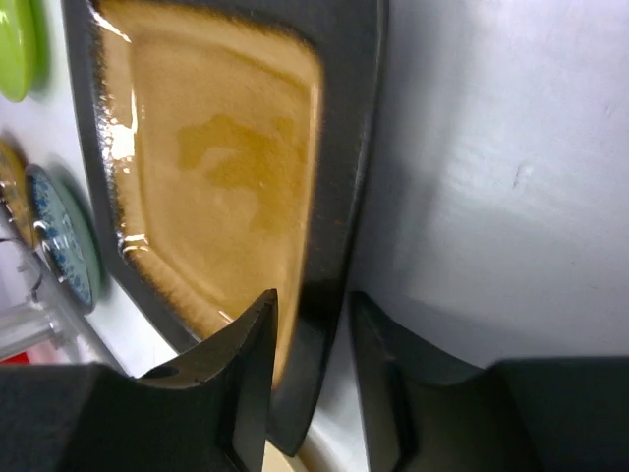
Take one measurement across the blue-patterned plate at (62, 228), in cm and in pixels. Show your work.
True size: about 14.2 cm
Edge pixels: (39, 166), (91, 308)
Apparent size = sqrt((91 - 39)^2 + (308 - 166)^2) = 151 px
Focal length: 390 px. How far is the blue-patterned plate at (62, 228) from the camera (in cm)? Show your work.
Distance = focal length * true size / apparent size = 390 * 14.2 / 151 = 36.7 cm
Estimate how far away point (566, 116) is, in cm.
8.9
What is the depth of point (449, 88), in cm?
10.4
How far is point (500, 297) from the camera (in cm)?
11.2
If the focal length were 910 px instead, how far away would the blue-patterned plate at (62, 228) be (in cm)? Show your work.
Distance = focal length * true size / apparent size = 910 * 14.2 / 151 = 85.6 cm
